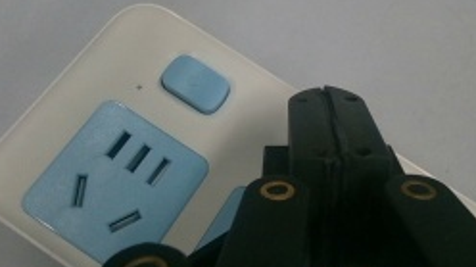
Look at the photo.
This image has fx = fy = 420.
1. From which side should air be blown at the socket to move it toward the photo's middle, right or left?
left
2. If the socket were moved slightly leftward in the frame, would it get farther from the blue button located at x=196, y=83 in the image?
yes
